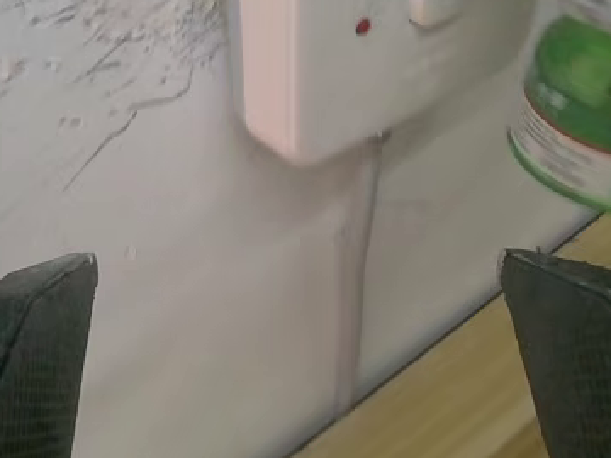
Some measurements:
Operator: Which is further off, the point at (16, 372) or the point at (233, 318)?
Robot: The point at (233, 318) is deeper.
Operator: Which is nearest the camera out of the point at (99, 229) and the point at (279, 43)?
Robot: The nearer one is the point at (279, 43).
Operator: Determine the distance from the point at (16, 372) to the point at (280, 143).
Robot: That's roughly 9.8cm.
Operator: Need depth of the point at (185, 46) from the camera.
Robot: It's roughly 15.6cm from the lens.
Operator: If you stretched a string from the point at (233, 318) straight to the point at (185, 46), how long would it be?
Robot: Looks like 10.5cm.
